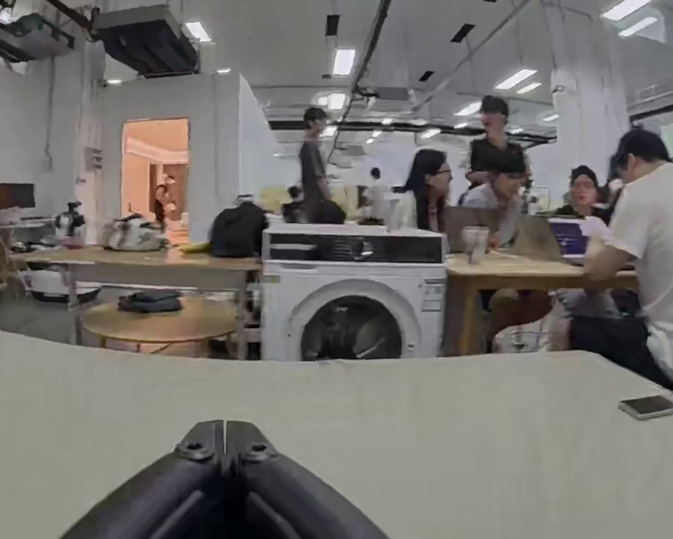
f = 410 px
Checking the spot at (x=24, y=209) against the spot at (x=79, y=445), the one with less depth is the spot at (x=79, y=445).
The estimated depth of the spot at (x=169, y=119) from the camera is 5.66 metres.
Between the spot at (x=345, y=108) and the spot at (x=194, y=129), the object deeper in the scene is the spot at (x=345, y=108).
